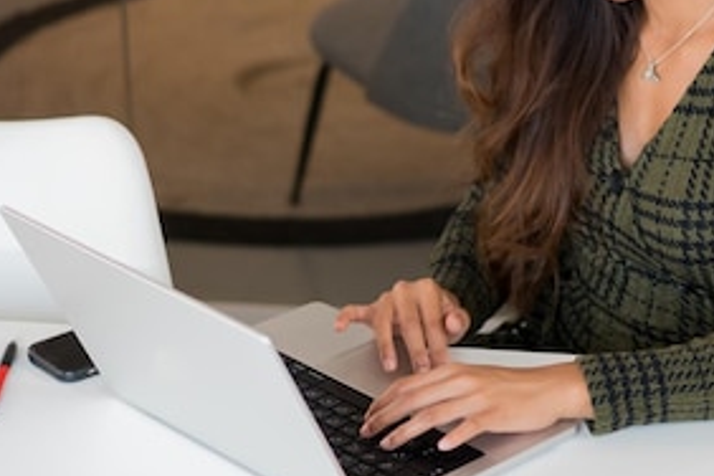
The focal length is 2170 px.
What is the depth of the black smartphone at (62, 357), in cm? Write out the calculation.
Opposite edges: (31, 364), (82, 345)
Actual size across the view: about 5.2 cm
Size in pixels = sqrt((82 - 31)^2 + (364 - 345)^2) = 54 px
Distance = focal length * actual size / size in pixels = 2170 * 5.2 / 54 = 209.0 cm
